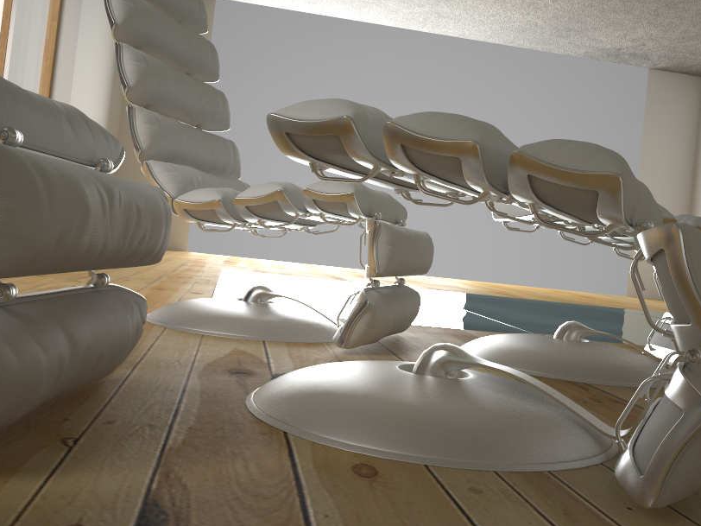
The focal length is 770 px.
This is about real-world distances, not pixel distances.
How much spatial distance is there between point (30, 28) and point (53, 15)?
1.67 ft

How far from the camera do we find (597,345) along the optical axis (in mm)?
1836

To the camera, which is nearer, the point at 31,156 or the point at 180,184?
the point at 31,156

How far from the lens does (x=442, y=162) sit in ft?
2.95

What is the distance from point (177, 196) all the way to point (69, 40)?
3838mm

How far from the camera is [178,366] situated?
135cm

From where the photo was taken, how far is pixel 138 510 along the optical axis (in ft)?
2.19

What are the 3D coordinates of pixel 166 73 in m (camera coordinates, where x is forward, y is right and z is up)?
(1.95, -0.47, 0.48)

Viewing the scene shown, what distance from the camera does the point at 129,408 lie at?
1.02 meters

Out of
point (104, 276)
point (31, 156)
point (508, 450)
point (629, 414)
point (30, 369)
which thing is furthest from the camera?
point (629, 414)

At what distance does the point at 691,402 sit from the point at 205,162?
5.24ft

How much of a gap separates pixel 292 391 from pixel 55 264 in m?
0.40

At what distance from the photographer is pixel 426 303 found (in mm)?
3618

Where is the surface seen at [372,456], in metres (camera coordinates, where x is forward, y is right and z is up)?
(0.90, 0.03, -0.22)

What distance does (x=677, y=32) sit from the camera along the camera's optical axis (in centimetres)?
668

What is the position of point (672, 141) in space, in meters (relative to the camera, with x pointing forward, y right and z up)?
(8.04, 3.47, 1.31)

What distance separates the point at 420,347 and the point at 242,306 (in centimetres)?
46

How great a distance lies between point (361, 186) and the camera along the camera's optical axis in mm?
1783

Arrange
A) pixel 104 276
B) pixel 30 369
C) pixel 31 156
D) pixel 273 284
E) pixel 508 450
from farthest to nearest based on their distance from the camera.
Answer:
pixel 273 284 → pixel 104 276 → pixel 508 450 → pixel 30 369 → pixel 31 156

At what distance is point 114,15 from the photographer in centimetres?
185

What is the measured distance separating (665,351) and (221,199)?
48.0 inches

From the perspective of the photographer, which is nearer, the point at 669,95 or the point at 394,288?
the point at 394,288

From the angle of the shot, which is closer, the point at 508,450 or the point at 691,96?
the point at 508,450
